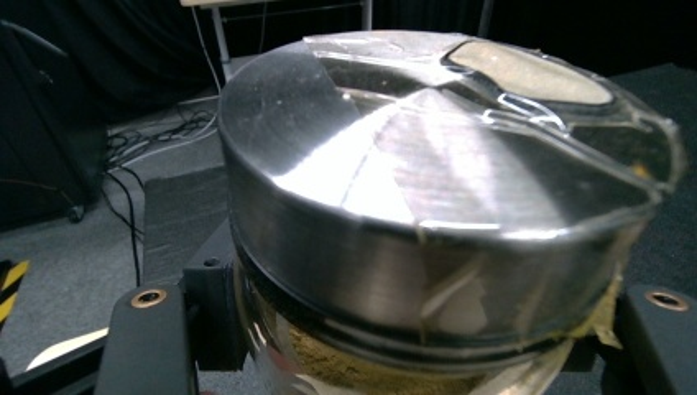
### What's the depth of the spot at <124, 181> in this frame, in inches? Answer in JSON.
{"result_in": 62.3}

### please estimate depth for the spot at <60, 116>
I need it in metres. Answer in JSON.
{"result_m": 1.250}

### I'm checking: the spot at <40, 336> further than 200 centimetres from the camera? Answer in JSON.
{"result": false}

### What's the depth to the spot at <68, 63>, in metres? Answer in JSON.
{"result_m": 1.427}

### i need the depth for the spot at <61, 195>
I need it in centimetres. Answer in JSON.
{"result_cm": 132.8}

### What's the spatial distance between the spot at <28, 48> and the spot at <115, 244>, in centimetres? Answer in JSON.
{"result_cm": 68.4}

